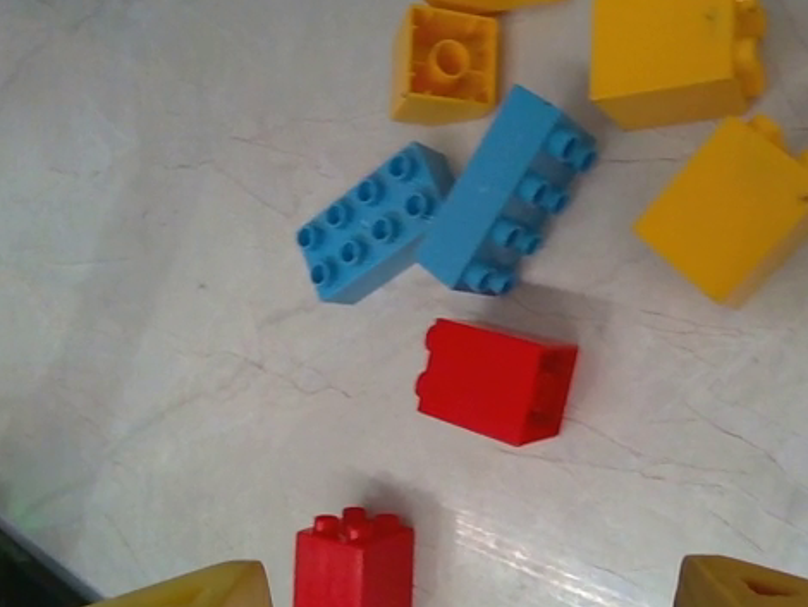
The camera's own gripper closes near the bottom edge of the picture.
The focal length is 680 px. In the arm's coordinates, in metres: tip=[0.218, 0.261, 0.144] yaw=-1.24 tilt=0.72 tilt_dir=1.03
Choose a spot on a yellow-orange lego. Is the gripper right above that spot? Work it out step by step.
Yellow-orange lego: pixel (676, 36)
Where the gripper would land: (681, 480)
Offset right in the picture ≈ 0.010 m
Offset up in the picture ≈ 0.122 m
Picture right, in the arm's axes = (cos(yaw), sin(yaw)) = (cos(-1.24), sin(-1.24)) = (0.325, -0.946)
Picture up, in the arm's axes = (-sin(yaw), cos(yaw)) = (0.946, 0.325)
Move = offset right × picture right + offset up × picture up = 0.010 × (0.325, -0.946) + 0.122 × (0.946, 0.325) = (0.119, 0.030) m
New position = tip + move = (0.218, 0.261) + (0.119, 0.030) = (0.337, 0.291) m
Distance to move = √(0.119² + 0.030²) = 0.123 m
Lined up (within 0.02 m)? 0.123 ≥ 0.02, so no
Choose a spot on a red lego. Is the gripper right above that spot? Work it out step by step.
Red lego: pixel (495, 382)
Where the gripper would land: (681, 480)
Offset right in the picture ≈ -0.047 m
Offset up in the picture ≈ 0.031 m
Picture right, in the arm's axes = (cos(yaw), sin(yaw)) = (cos(-1.24), sin(-1.24)) = (0.325, -0.946)
Picture up, in the arm's axes = (-sin(yaw), cos(yaw)) = (0.946, 0.325)
Move = offset right × picture right + offset up × picture up = -0.047 × (0.325, -0.946) + 0.031 × (0.946, 0.325) = (0.014, 0.055) m
New position = tip + move = (0.218, 0.261) + (0.014, 0.055) = (0.232, 0.316) m
Distance to move = √(0.014² + 0.055²) = 0.057 m
Lined up (within 0.02 m)? 0.057 ≥ 0.02, so no
